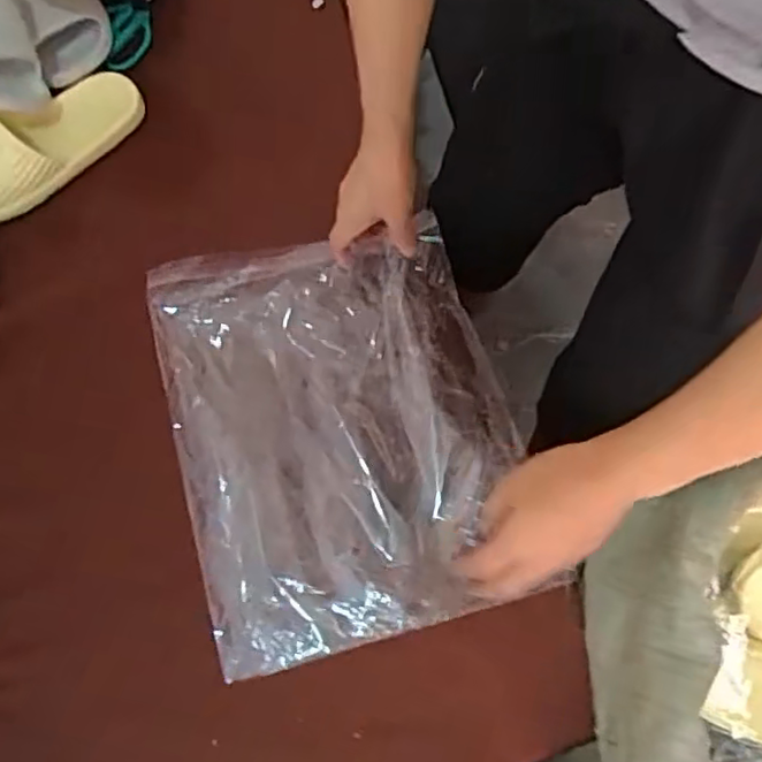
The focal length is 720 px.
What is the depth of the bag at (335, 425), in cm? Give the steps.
Opposite edges: (305, 244), (387, 637)
Real size ≈ 36.7 cm
Apparent size = √((387 − 305)² + (637 − 244)²) = 401 px
Depth = focal length × real size ÷ apparent size = 720 × 36.7 ÷ 401 = 65.9 cm
